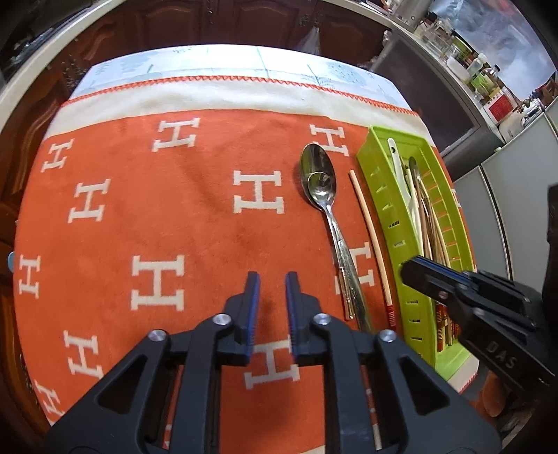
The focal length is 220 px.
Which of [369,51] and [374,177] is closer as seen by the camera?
[374,177]

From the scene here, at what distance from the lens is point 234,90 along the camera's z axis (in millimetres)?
235

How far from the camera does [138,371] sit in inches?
1.89

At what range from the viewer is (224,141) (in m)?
0.205

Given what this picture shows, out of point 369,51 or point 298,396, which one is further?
point 369,51

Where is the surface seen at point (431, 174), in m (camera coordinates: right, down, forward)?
(0.216, -0.061, 0.231)

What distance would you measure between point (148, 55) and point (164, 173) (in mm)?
285

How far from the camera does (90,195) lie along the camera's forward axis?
0.503 ft

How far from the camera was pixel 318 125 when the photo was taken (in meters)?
0.243

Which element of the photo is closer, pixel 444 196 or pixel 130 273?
pixel 130 273

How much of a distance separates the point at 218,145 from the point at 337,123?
156 mm

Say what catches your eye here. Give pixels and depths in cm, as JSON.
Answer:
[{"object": "orange cloth", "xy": [174, 217], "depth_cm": 16.8}, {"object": "green tray", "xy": [383, 209], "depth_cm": 20.6}, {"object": "pale chopstick", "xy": [375, 240], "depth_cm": 20.0}]

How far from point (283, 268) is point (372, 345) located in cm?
11.6

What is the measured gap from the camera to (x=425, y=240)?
20.4 cm

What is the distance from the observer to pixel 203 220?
17.4 centimetres

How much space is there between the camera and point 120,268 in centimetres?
14.2

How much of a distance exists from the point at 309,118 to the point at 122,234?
241 millimetres

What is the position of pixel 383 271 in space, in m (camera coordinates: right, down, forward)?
(0.109, 0.052, 0.190)
